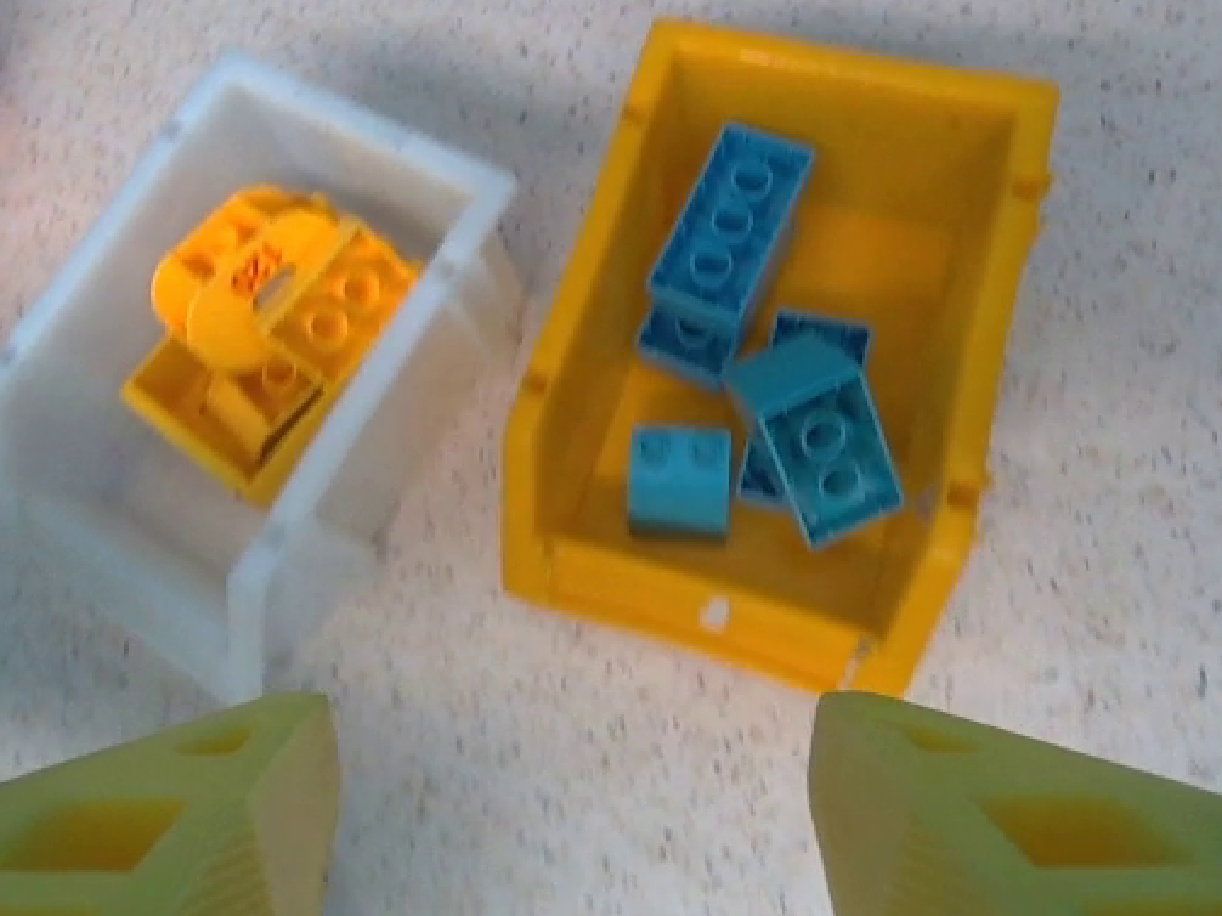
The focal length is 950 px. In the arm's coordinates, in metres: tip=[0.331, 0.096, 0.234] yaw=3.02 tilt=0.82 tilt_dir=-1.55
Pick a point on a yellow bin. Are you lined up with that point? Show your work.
Yellow bin: pixel (749, 608)
Going straight down, the gripper lands at: (677, 732)
Offset right in the image ≈ 0.024 m
Offset up in the image ≈ 0.033 m
Image right, in the arm's axes = (cos(yaw), sin(yaw)) = (cos(3.02), sin(3.02)) = (-0.993, 0.121)
Image up, in the arm's axes = (-sin(yaw), cos(yaw)) = (-0.121, -0.993)
Move = offset right × image right + offset up × image up = 0.024 × (-0.993, 0.121) + 0.033 × (-0.121, -0.993) = (-0.028, -0.030) m
Target = tip + move = (0.331, 0.096) + (-0.028, -0.030) = (0.303, 0.066) m
Length of the move = √((-0.028)² + (-0.030)²) = 0.041 m
Lined up (within 0.02 m)? 0.041 ≥ 0.02, so no
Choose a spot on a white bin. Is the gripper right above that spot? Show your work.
White bin: pixel (142, 526)
Going straight down, the gripper lands at: (677, 732)
Offset right in the image ≈ -0.191 m
Offset up in the image ≈ 0.071 m
Image right, in the arm's axes = (cos(yaw), sin(yaw)) = (cos(3.02), sin(3.02)) = (-0.993, 0.121)
Image up, in the arm's axes = (-sin(yaw), cos(yaw)) = (-0.121, -0.993)
Move = offset right × image right + offset up × image up = -0.191 × (-0.993, 0.121) + 0.071 × (-0.121, -0.993) = (0.181, -0.094) m
Target = tip + move = (0.331, 0.096) + (0.181, -0.094) = (0.512, 0.002) m
Length of the move = √(0.181² + (-0.094)²) = 0.204 m
Lined up (within 0.02 m)? 0.204 ≥ 0.02, so no
